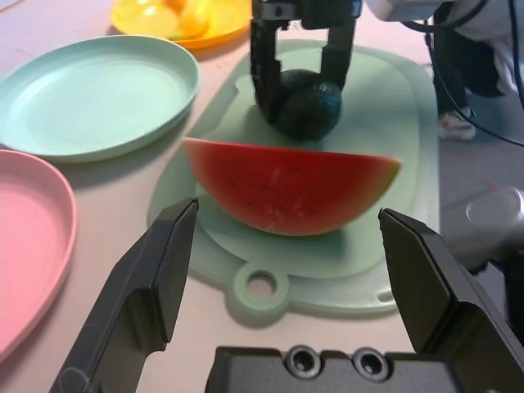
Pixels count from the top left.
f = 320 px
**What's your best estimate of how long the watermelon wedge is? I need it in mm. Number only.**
111

